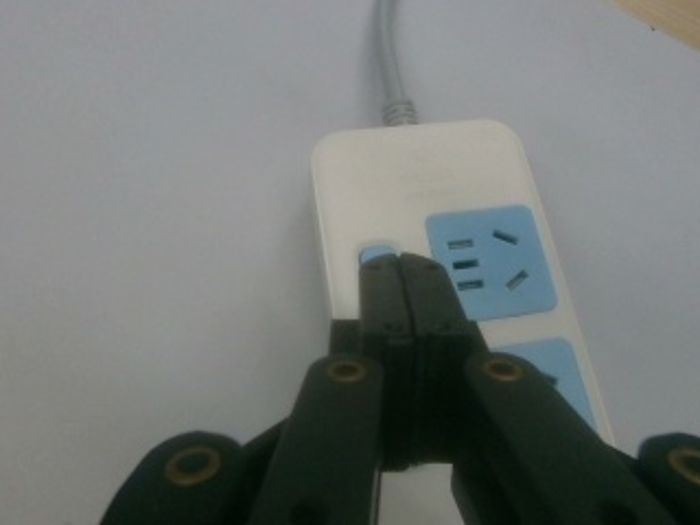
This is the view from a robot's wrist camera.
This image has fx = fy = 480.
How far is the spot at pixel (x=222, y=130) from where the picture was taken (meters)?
0.183m
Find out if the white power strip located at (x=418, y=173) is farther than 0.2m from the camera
no
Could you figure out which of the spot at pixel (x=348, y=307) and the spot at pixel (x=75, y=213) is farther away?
the spot at pixel (x=75, y=213)
